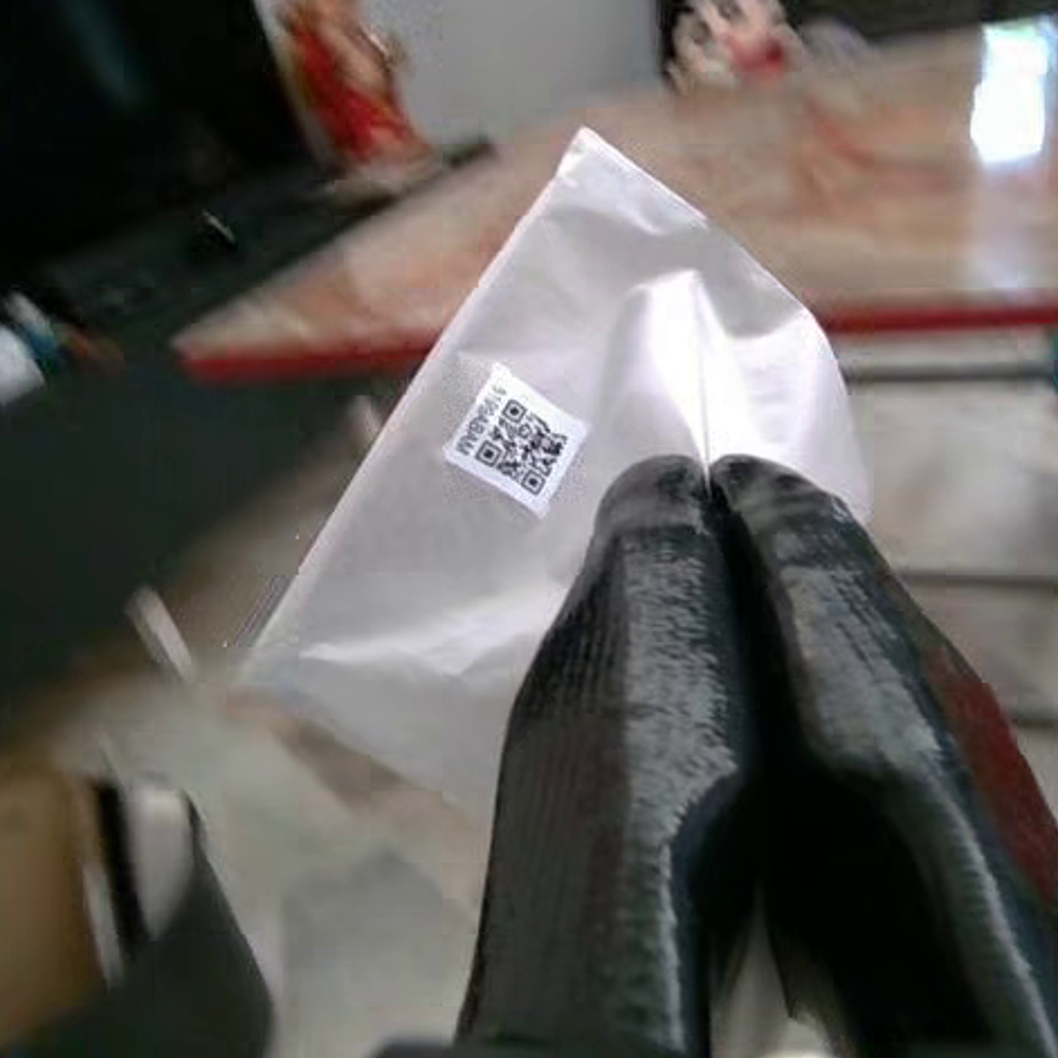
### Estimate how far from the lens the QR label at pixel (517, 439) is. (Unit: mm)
114 millimeters or so.

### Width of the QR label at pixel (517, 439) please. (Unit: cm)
1.4 centimeters

